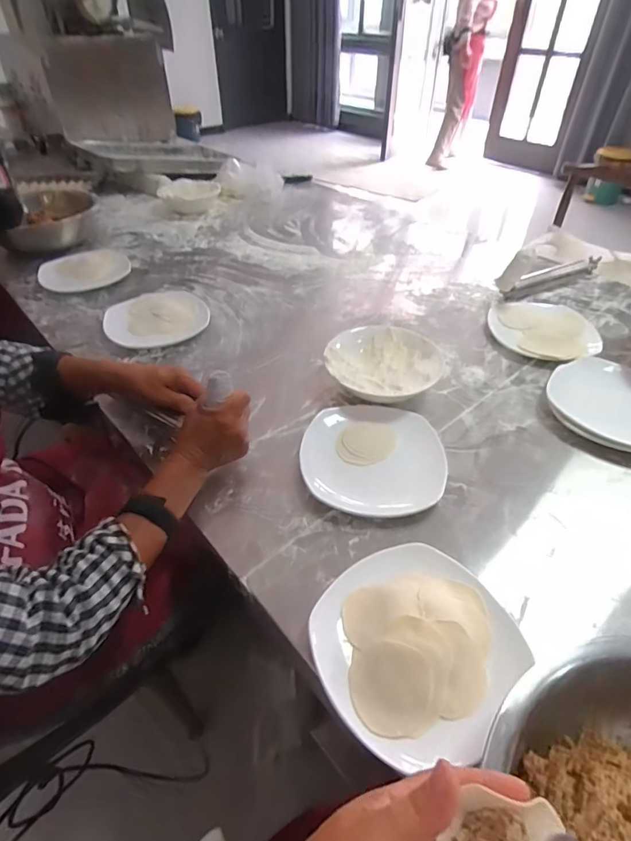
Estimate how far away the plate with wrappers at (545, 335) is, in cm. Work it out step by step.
Opposite edges: (487, 326), (601, 338)
Physical size ≈ 20.4 cm
Apparent size = sqrt((601 - 487)^2 + (338 - 326)^2) = 115 px
Focal length ≈ 450 px
Distance = focal length * physical size / apparent size = 450 * 20.4 / 115 = 79.8 cm
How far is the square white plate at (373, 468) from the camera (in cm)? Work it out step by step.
Opposite edges: (298, 461), (447, 461)
Physical size ≈ 19.1 cm
Apparent size = 447 - 298 = 149 px
Distance = focal length * physical size / apparent size = 450 * 19.1 / 149 = 57.7 cm
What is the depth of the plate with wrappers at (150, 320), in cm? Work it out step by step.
Opposite edges: (102, 329), (210, 313)
Physical size ≈ 20.2 cm
Apparent size = sqrt((210 - 102)^2 + (329 - 313)^2) = 109 px
Distance = focal length * physical size / apparent size = 450 * 20.2 / 109 = 83.4 cm
